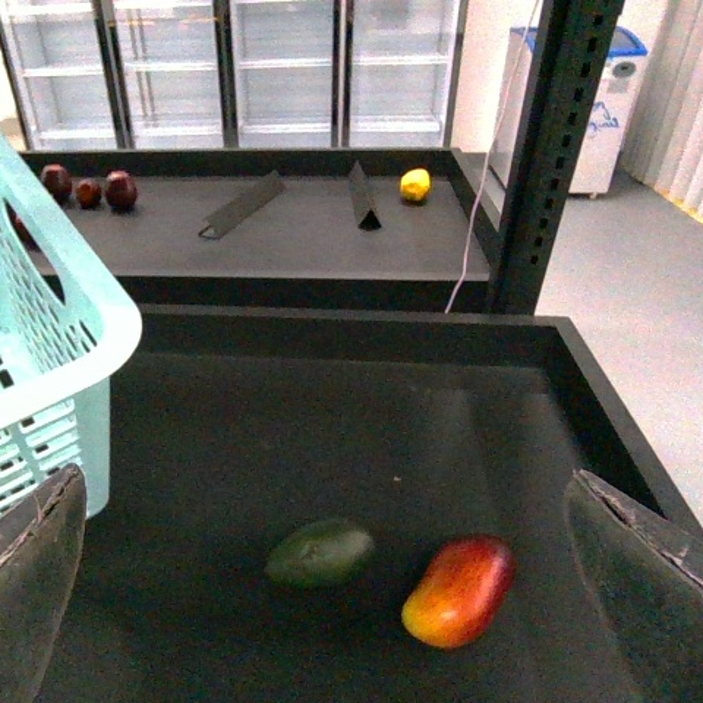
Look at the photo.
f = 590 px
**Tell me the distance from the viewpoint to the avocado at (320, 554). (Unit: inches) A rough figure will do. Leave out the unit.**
20

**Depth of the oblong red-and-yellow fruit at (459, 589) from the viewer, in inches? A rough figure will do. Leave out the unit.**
18

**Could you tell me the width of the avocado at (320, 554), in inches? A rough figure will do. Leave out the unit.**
2

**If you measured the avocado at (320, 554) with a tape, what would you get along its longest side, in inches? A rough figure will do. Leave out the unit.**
4

